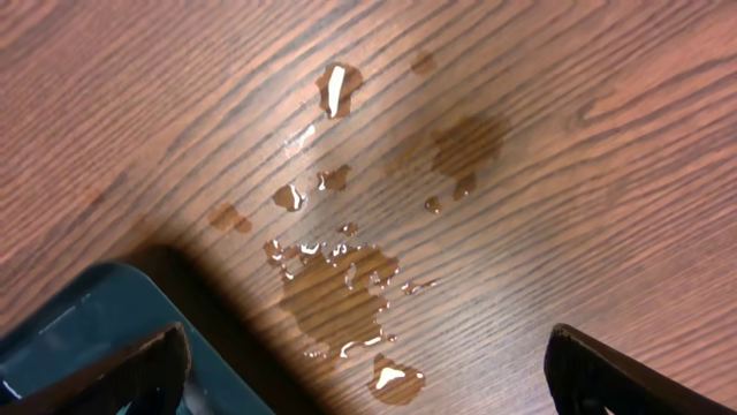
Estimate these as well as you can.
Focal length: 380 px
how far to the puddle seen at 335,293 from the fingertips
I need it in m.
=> 0.149 m
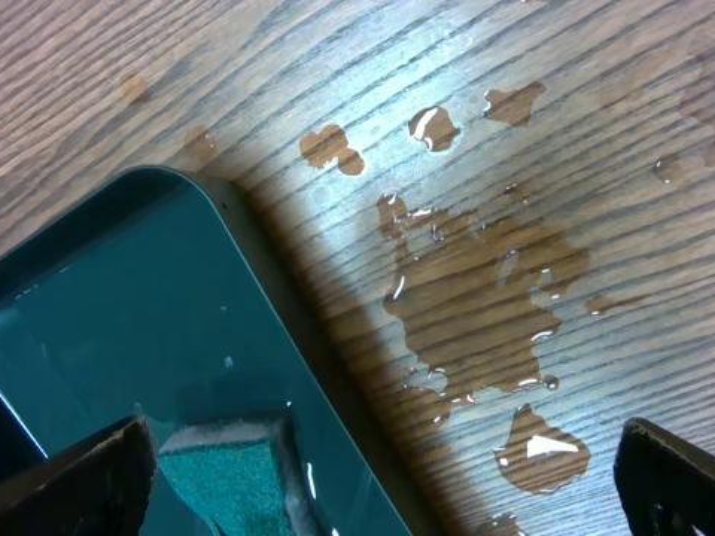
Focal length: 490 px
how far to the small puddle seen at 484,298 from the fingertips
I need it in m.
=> 0.113 m
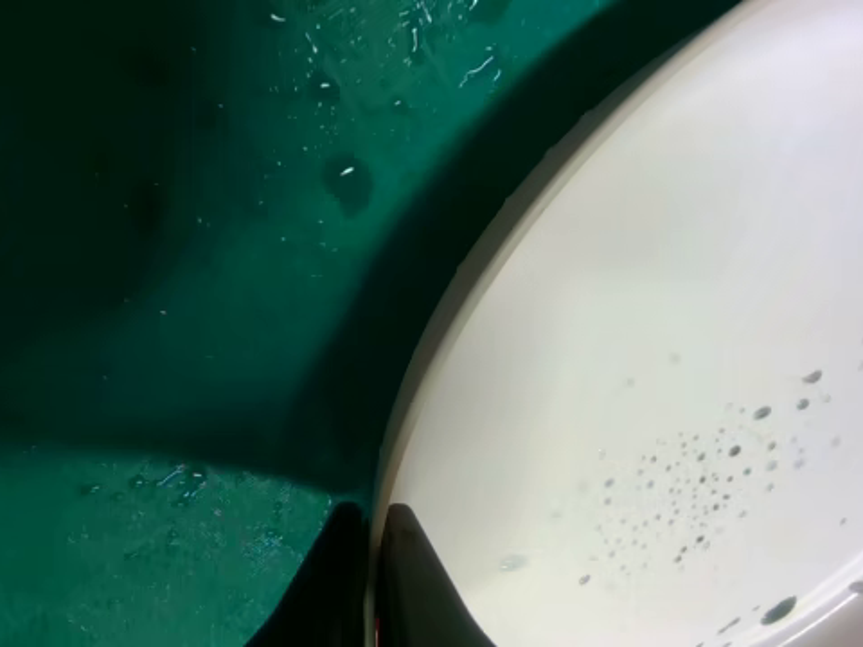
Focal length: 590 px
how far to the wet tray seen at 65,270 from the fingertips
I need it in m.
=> 0.060 m
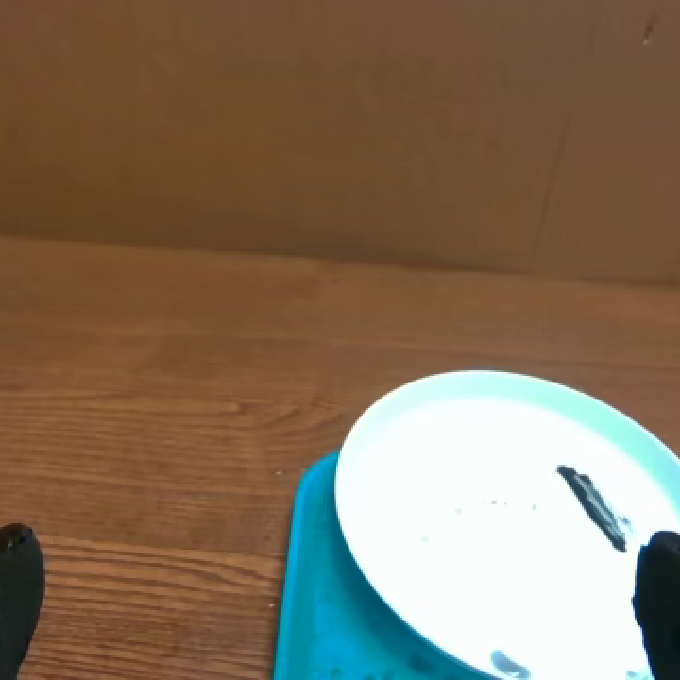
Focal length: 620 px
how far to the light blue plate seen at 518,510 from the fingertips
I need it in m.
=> 0.238 m
